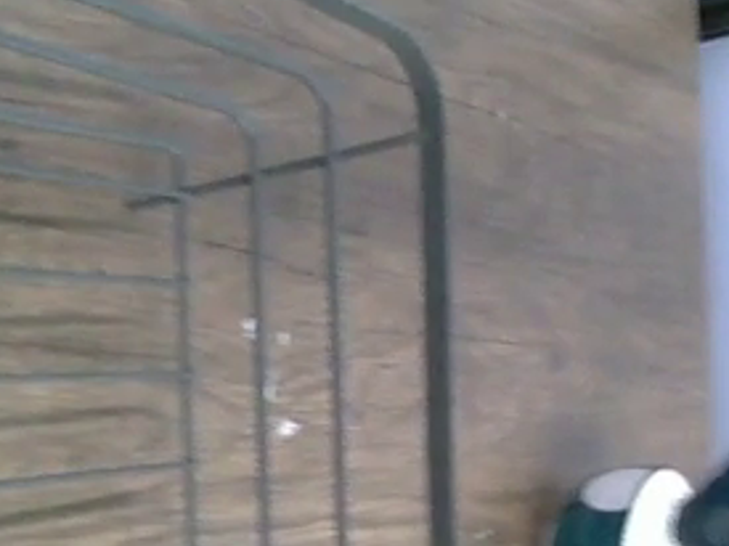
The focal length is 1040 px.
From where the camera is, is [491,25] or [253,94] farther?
[491,25]

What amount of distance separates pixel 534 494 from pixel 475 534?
6.4 centimetres

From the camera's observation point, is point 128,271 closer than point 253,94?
Yes

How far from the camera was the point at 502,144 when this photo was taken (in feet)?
1.881

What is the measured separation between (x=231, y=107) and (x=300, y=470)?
14.6 centimetres

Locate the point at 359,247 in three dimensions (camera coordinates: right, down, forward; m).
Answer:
(-0.001, -0.010, 0.468)

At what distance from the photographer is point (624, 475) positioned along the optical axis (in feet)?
1.820

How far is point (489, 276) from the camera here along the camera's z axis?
0.551m

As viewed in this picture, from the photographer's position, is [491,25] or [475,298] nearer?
[475,298]

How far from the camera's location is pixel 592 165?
2.159 ft

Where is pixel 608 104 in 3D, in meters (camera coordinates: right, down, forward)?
(0.161, -0.109, 0.687)

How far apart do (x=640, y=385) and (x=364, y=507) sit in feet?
1.002

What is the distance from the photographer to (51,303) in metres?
0.343

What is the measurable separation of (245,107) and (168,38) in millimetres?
41

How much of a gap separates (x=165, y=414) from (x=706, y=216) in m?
0.566

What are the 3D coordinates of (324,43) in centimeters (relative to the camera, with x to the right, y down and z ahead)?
(-1.6, -9.7, 46.5)

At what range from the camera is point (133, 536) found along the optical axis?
356 mm

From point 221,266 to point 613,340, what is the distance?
340mm

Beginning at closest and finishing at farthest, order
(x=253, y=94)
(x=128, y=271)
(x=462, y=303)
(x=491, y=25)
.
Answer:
(x=128, y=271), (x=253, y=94), (x=462, y=303), (x=491, y=25)

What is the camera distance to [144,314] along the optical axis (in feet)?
1.220

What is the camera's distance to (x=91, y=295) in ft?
1.167

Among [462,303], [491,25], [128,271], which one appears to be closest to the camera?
[128,271]

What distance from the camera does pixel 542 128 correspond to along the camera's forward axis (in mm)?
611
